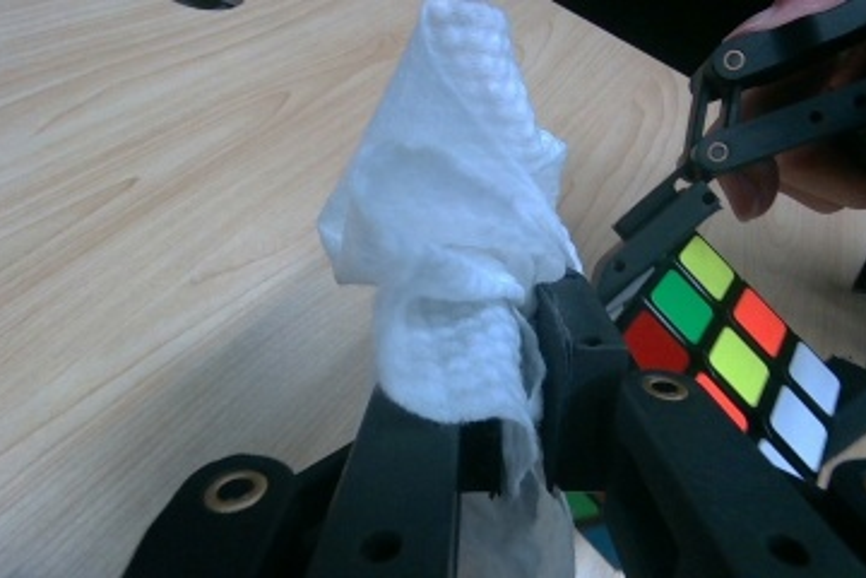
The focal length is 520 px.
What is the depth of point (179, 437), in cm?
16.9
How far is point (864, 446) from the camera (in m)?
0.251
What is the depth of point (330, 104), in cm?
29.2
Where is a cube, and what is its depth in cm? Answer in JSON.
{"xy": [732, 350], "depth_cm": 11.8}
